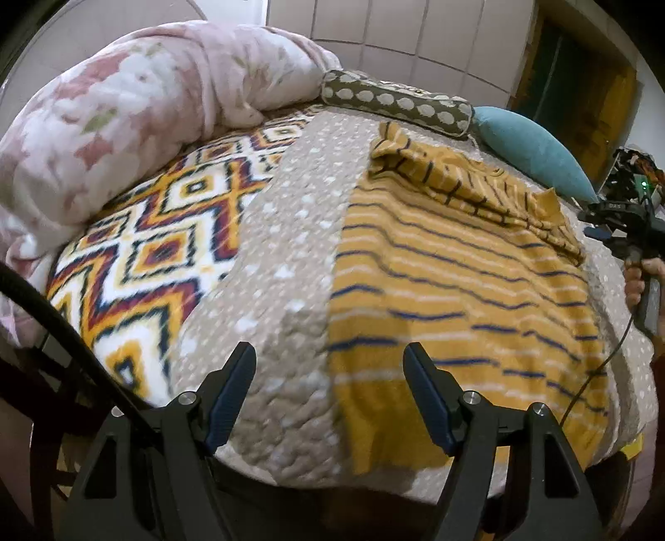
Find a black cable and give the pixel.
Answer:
(580,392)

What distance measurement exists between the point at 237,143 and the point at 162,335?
0.363 m

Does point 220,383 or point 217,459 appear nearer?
point 220,383

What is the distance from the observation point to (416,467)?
11.6cm

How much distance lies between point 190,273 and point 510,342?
292mm

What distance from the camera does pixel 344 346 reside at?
0.156m

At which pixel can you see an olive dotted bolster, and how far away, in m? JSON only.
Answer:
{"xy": [395, 99], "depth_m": 0.512}

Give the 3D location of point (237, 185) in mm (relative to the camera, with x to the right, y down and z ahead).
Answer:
(-121, -120, 302)

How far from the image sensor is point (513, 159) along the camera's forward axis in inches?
19.08

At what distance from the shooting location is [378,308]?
0.556ft

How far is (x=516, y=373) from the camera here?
0.161 metres

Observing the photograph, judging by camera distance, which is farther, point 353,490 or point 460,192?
point 460,192

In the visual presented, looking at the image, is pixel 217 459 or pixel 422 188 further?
pixel 422 188

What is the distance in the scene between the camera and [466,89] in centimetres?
147.8

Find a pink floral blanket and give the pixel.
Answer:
(124, 116)

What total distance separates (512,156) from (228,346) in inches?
28.52

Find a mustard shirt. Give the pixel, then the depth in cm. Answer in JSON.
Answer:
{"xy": [457, 291], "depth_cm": 21.1}

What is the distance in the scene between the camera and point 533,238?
265 mm

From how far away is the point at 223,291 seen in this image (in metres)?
0.190

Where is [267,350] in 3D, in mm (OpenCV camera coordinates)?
(-42, 48, 162)

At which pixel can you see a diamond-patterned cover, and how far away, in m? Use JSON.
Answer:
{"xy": [158, 249], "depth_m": 0.219}

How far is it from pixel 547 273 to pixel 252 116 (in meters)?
0.564

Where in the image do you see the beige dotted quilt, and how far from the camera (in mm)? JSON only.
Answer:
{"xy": [282, 249], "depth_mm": 232}
